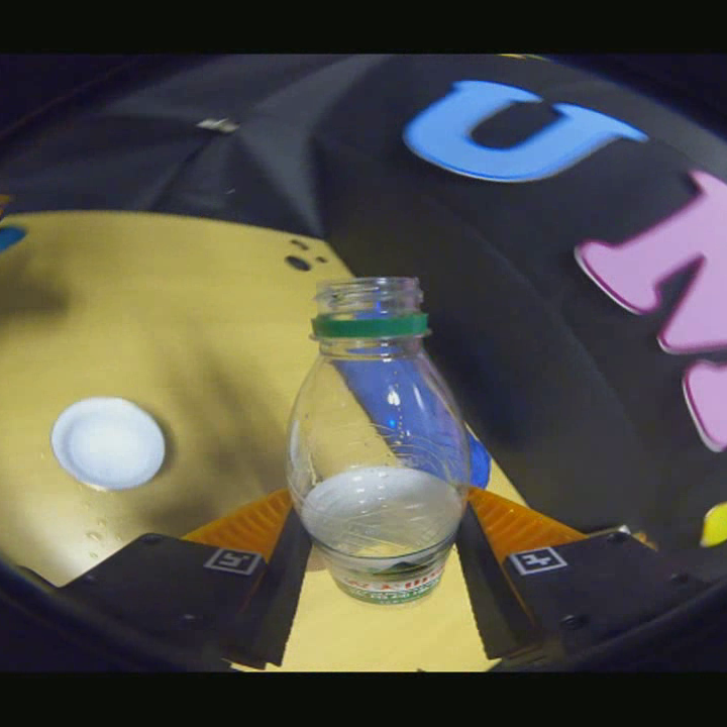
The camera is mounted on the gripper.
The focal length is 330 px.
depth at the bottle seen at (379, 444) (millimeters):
91
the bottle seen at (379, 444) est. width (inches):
2.2
